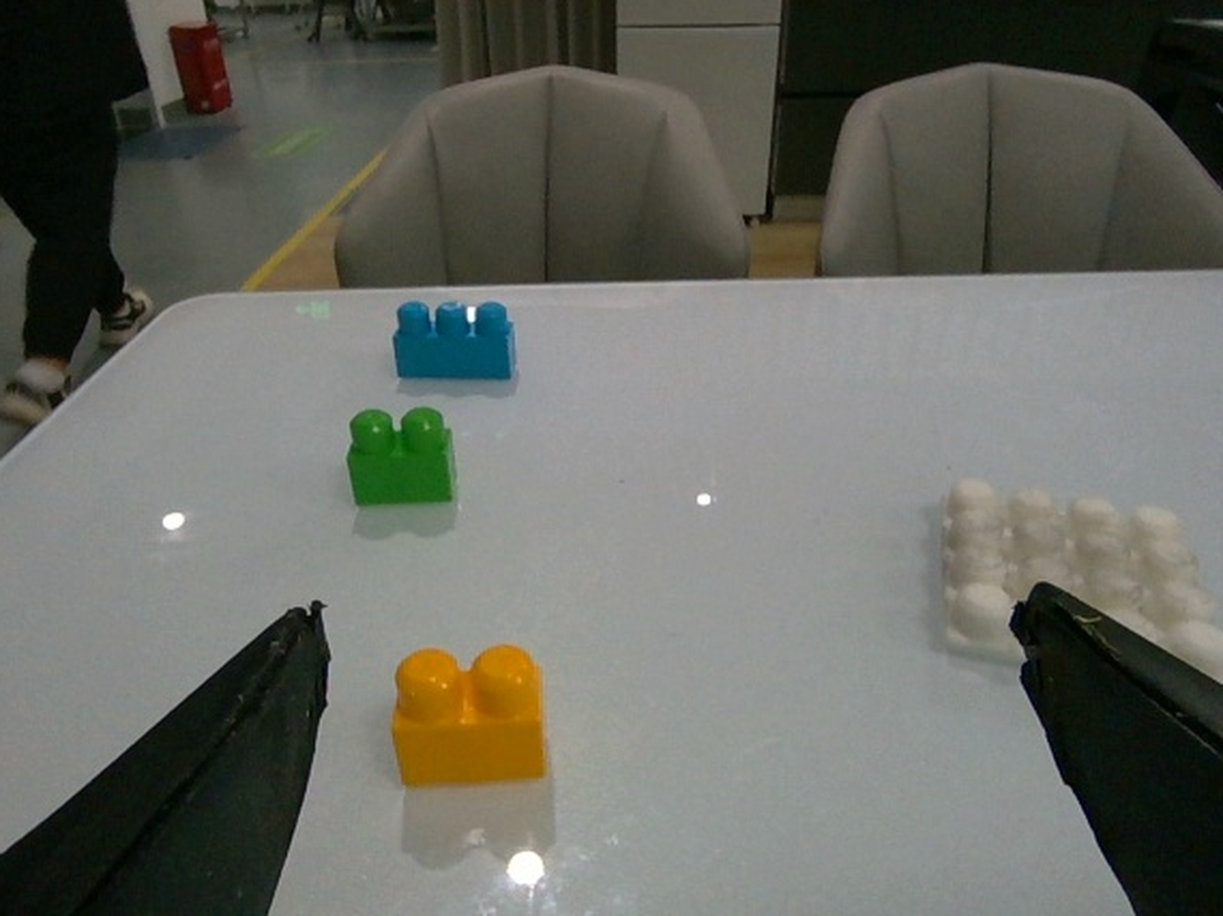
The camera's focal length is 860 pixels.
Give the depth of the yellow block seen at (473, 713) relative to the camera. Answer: The yellow block seen at (473, 713) sits about 35.7 cm away.
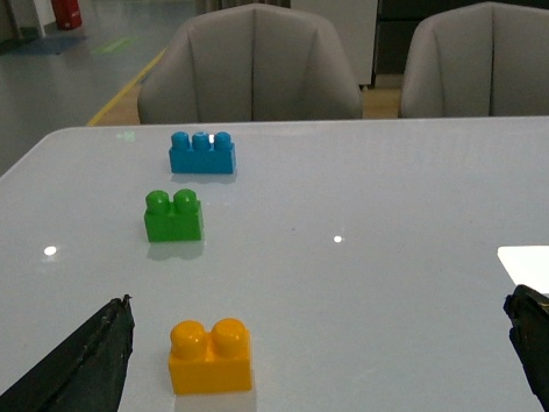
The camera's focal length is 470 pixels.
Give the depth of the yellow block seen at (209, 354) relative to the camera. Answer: The yellow block seen at (209, 354) sits about 35.7 cm away.
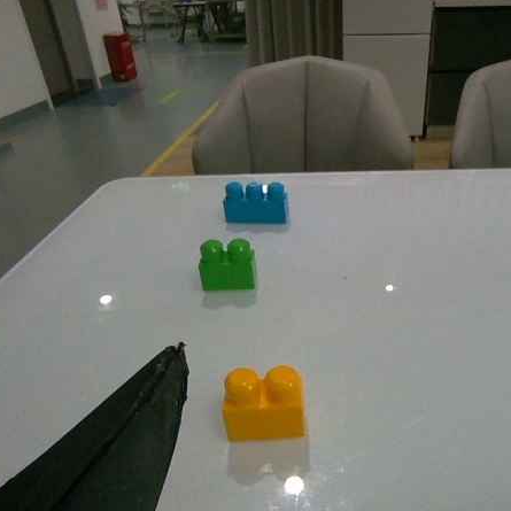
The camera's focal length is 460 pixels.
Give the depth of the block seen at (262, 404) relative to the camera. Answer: The block seen at (262, 404) sits about 35.6 cm away.
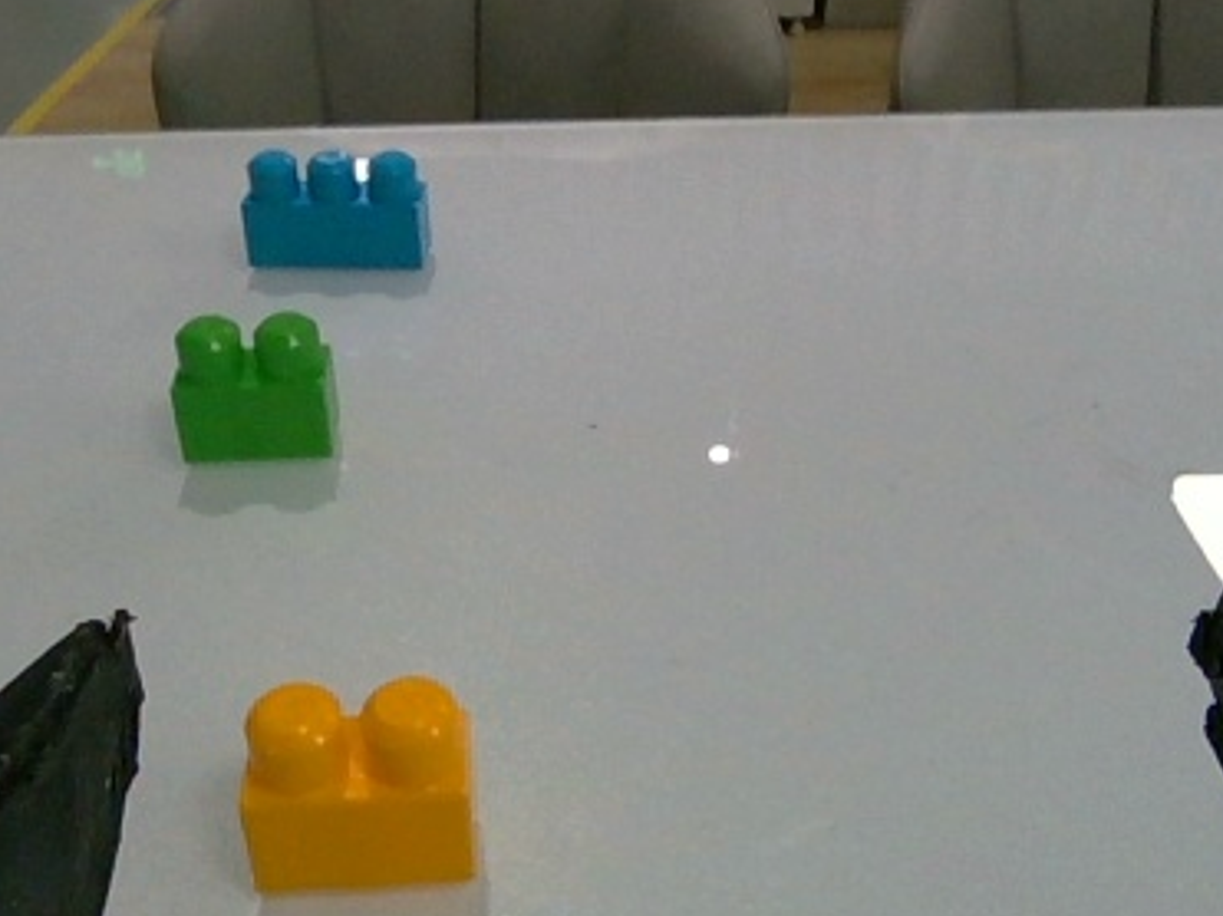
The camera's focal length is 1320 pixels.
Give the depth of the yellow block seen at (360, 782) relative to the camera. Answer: The yellow block seen at (360, 782) sits about 35.6 cm away.
